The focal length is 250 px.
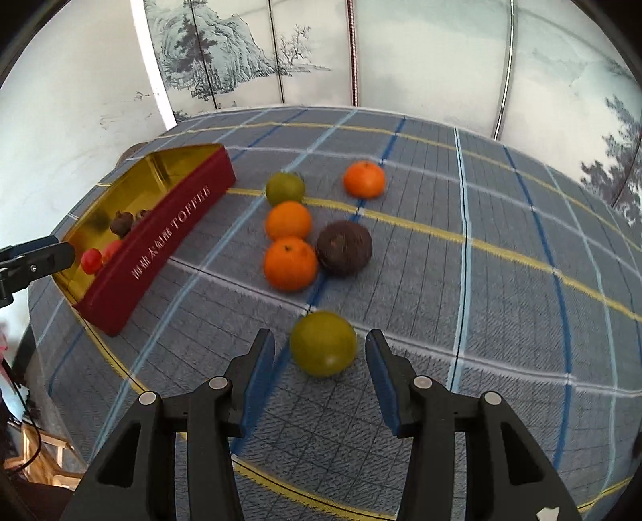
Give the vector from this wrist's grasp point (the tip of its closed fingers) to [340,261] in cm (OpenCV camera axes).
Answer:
(1.4, -4.3, 3.2)

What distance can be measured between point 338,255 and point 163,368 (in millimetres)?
149

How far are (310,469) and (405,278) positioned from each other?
141mm

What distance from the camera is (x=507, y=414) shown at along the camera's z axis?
0.050 metres

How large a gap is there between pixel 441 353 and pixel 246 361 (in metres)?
0.117

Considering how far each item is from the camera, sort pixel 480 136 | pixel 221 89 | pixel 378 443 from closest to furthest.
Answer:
pixel 378 443, pixel 480 136, pixel 221 89

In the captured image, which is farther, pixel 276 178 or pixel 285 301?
pixel 276 178

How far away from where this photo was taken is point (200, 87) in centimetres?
105.1

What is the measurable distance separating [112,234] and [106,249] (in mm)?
93

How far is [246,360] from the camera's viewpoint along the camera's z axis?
9.0 cm

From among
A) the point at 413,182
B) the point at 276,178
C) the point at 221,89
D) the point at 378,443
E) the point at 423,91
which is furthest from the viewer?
the point at 221,89

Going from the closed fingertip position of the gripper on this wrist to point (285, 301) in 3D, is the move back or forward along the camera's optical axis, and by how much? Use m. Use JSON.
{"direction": "forward", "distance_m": 0.039}

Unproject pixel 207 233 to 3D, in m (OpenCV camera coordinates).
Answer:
(-0.108, -0.037, 0.221)

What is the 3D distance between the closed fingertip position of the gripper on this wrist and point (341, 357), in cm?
1.7

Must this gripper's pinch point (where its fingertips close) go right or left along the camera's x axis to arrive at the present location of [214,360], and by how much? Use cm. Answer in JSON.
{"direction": "left", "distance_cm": 6.9}

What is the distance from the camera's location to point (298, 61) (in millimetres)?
746

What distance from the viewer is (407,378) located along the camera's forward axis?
7.8cm

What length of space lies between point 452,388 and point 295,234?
5.91 inches

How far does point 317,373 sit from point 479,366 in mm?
104

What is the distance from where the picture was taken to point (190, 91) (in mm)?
1095

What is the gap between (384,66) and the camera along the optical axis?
555 mm

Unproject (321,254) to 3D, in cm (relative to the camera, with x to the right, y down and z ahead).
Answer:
(0.2, -1.2, 16.8)

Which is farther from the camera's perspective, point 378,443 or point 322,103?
point 322,103

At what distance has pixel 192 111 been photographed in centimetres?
122.2

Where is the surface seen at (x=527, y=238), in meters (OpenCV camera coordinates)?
(0.218, -0.035, 0.186)

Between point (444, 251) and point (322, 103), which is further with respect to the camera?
point (322, 103)

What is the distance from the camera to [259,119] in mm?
435
